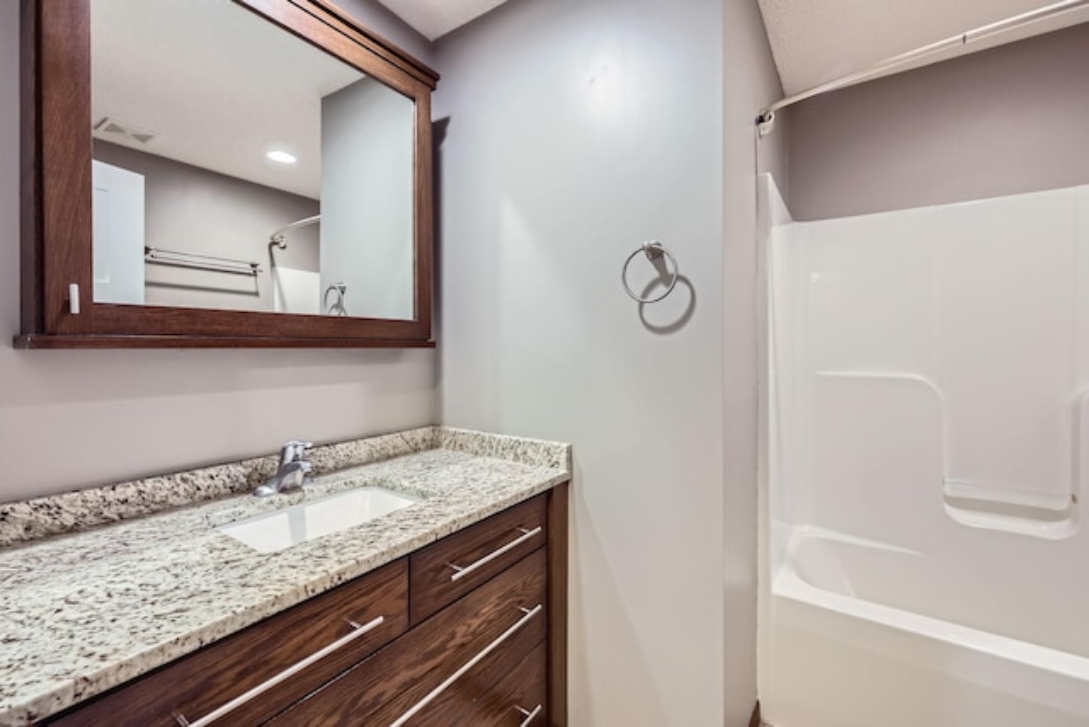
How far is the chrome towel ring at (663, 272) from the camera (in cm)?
133.4
